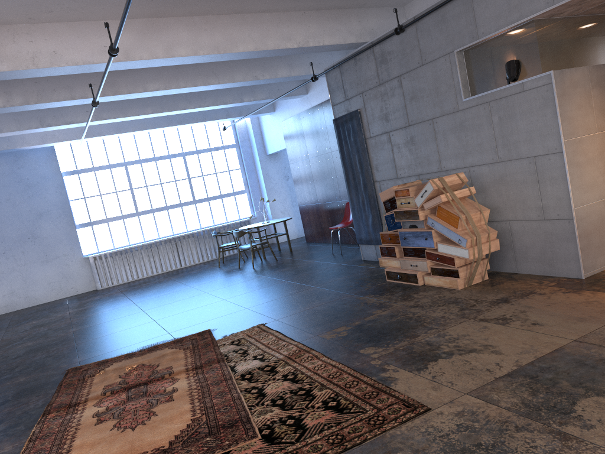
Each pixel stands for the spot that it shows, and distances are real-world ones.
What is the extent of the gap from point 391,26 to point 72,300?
9.13 meters

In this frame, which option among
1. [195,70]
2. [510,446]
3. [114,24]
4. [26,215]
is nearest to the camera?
[510,446]

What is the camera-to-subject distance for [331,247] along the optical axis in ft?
38.7

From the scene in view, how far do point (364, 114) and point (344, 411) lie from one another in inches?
222

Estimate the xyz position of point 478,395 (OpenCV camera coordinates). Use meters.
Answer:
(1.00, 1.02, 3.40)

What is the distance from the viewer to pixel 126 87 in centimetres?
817

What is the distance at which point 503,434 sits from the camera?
2.89 meters

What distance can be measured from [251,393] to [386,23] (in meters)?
6.32

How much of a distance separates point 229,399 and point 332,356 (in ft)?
3.37

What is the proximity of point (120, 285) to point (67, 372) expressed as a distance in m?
7.39

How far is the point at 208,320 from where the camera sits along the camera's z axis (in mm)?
7152

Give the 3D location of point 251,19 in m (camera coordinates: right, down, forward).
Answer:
(-1.01, -3.00, 7.19)

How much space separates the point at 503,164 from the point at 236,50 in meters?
3.83

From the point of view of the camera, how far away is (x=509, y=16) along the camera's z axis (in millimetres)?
5465

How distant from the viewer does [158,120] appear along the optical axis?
40.1 feet

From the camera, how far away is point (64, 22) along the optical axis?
6.14 m

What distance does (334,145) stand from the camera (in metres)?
11.3

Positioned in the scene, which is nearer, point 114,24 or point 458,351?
point 458,351

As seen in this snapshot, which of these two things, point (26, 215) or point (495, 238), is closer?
point (495, 238)

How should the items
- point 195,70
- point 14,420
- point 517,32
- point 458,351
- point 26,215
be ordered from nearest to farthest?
point 458,351
point 14,420
point 517,32
point 195,70
point 26,215

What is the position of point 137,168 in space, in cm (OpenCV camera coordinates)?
(-489, -182, 1364)

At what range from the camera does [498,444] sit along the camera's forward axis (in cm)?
280
